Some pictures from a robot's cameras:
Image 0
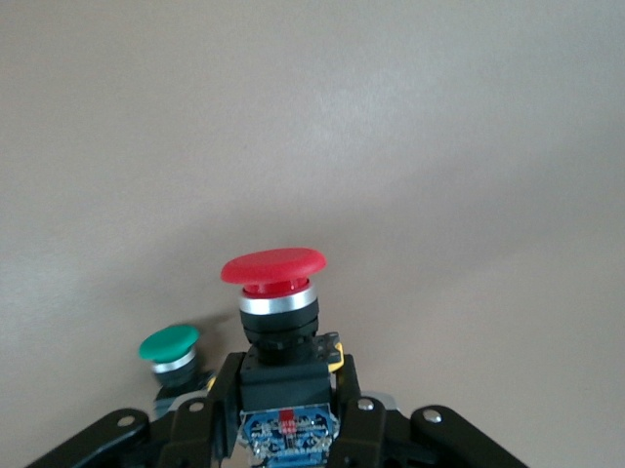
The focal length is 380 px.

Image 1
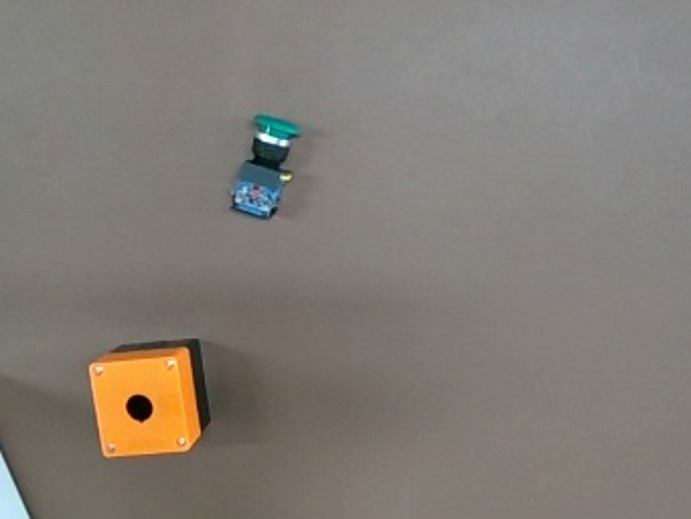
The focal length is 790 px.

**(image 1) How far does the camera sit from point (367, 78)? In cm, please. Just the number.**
63.6

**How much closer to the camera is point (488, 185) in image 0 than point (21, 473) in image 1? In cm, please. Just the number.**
45.6

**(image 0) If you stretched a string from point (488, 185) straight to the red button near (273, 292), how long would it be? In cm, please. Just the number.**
19.0

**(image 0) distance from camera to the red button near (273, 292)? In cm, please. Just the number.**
13.8

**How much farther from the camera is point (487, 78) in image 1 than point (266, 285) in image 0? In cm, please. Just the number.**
48.9

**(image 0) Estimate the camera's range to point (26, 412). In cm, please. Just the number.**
27.7

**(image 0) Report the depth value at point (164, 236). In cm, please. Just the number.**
26.0

